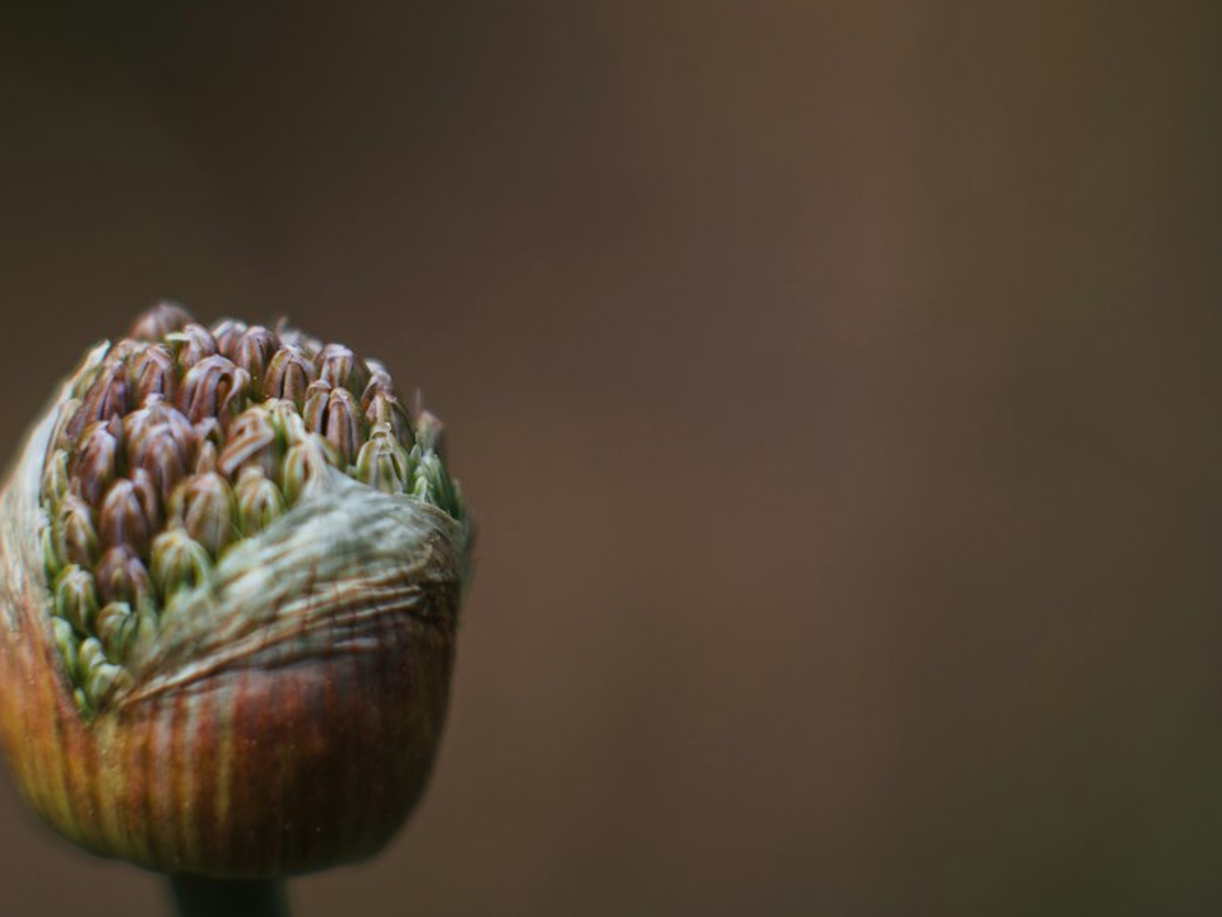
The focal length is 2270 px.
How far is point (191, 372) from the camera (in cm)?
12.5
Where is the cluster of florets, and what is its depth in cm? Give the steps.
Pixel: (202, 469)
Endpoints: (47, 573), (379, 364)
Span in pixels = √((379 − 47)² + (573 − 364)²) = 392 px
Actual span ≈ 2.1 cm
Depth = focal length × actual span ÷ span in pixels = 2270 × 2.1 ÷ 392 = 12.2 cm
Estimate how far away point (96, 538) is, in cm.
12.3
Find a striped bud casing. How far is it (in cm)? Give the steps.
Pixel: (225, 600)
Endpoints: (216, 873), (234, 323)
Span in pixels = √((234 − 216)² + (873 − 323)²) = 550 px
Actual span ≈ 3.0 cm
Depth = focal length × actual span ÷ span in pixels = 2270 × 3.0 ÷ 550 = 12.4 cm
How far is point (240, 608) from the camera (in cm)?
12.0
